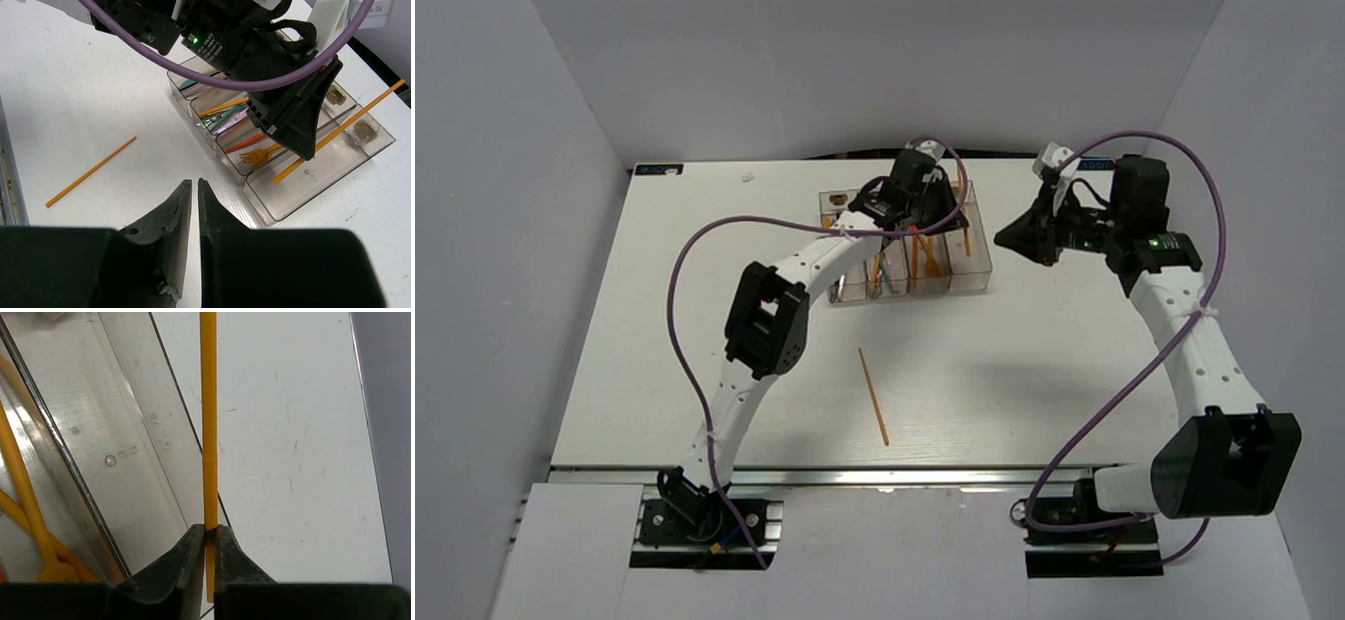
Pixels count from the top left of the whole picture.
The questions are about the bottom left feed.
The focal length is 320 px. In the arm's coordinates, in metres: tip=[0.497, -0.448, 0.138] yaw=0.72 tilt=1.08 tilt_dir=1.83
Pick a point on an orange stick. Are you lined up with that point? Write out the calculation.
Orange stick: pixel (209, 414)
Going straight down, the gripper lands at: (119, 522)
Error right in the picture ≈ -0.023 m (as if seen from straight overhead; perspective puts the point's pixel right of the landing spot)
Error up in the picture ≈ 0.045 m
Picture right, in the arm's axes = (cos(yaw), sin(yaw)) = (cos(0.72), sin(0.72)) = (0.752, 0.659)
Picture up, in the arm's axes = (-sin(yaw), cos(yaw)) = (-0.659, 0.752)
Move = error right × picture right + error up × picture up = -0.023 × (0.752, 0.659) + 0.045 × (-0.659, 0.752) = (-0.047, 0.019) m
Goal = tip + move = (0.497, -0.448) + (-0.047, 0.019) = (0.450, -0.429) m
Length of the move = √((-0.047)² + 0.019²) = 0.051 m
Lined up (within 0.02 m)? 0.051 ≥ 0.02, so no
